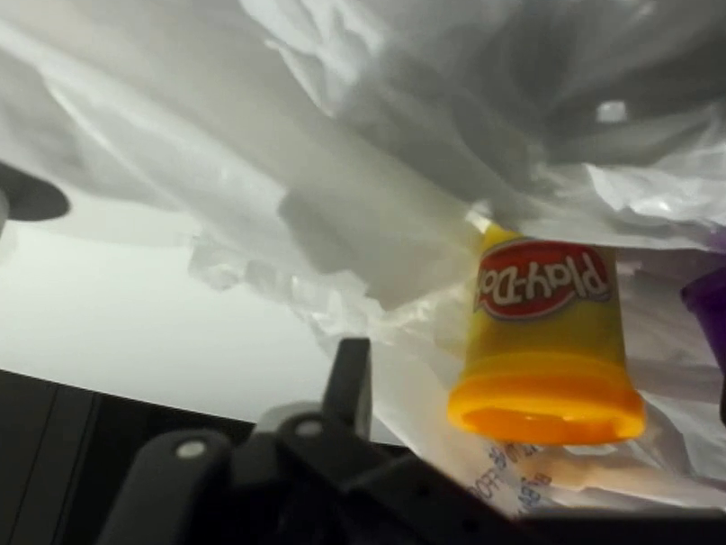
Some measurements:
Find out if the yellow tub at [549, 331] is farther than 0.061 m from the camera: Yes.
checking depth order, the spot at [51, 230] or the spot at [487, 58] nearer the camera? The spot at [487, 58].
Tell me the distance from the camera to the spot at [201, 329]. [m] 0.324 m.
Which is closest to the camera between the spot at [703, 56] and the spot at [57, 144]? The spot at [703, 56].
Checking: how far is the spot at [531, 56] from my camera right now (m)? 0.121 m.
